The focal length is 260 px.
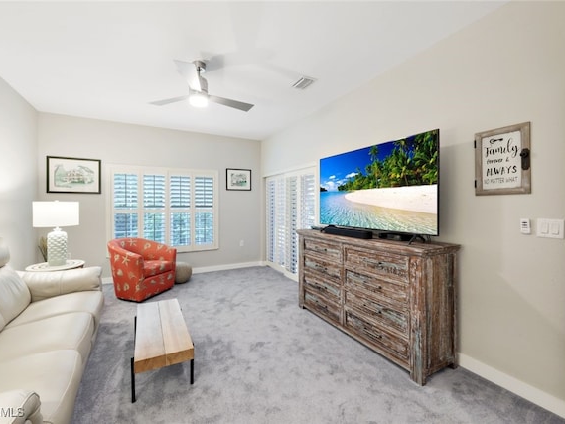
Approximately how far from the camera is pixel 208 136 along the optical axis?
4.98 meters

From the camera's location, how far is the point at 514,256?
1858 millimetres

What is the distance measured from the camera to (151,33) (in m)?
2.07

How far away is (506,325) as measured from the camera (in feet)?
6.25

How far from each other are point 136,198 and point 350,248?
3695mm

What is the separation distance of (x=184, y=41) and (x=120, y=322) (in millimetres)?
2893

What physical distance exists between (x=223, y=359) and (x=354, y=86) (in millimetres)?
3122

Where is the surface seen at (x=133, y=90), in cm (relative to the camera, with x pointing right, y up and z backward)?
(-179, 145, -307)

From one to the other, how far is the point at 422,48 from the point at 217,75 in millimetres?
1956

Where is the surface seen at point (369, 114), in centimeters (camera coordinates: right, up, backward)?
(96, 108, -294)

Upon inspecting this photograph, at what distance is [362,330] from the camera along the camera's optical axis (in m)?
2.40

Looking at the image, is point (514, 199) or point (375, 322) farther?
point (375, 322)

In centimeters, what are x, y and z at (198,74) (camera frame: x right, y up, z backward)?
(-76, 122, -231)

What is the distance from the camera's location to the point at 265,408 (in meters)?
1.67

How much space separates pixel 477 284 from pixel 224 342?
2176 millimetres

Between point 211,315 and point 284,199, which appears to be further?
point 284,199

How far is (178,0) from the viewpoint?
1750mm

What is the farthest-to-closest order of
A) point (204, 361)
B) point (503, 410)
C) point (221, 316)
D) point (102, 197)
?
point (102, 197)
point (221, 316)
point (204, 361)
point (503, 410)

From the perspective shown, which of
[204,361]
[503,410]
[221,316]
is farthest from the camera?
[221,316]

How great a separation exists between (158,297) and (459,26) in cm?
433

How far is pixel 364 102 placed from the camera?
9.83 ft

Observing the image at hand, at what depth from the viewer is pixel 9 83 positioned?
2857 mm

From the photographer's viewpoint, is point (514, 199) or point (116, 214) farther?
point (116, 214)
